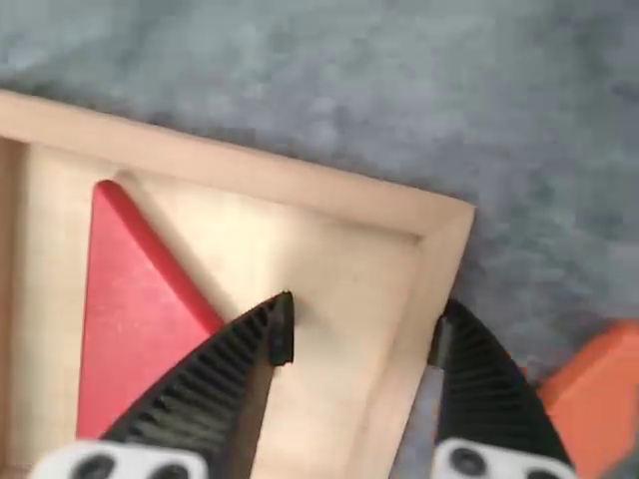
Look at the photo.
Please verify whether the lens is less than 25 centimetres from the red triangle @ <130, 319>. -> Yes
Estimate how far from the lens the point at <53, 203> is. Roughly is fine. -> 15 centimetres
what is distance of the point at <339, 266> to the camera
Roughly is fine. -> 14 centimetres
What's the z-distance of the point at <115, 31> from the camera? Roughly is fine. -> 15 centimetres
What distance separates the point at <91, 67> from the camera? Roughly is fine. -> 16 centimetres
Report the depth value at the point at <603, 215>. Roughly is fine. -> 13 centimetres
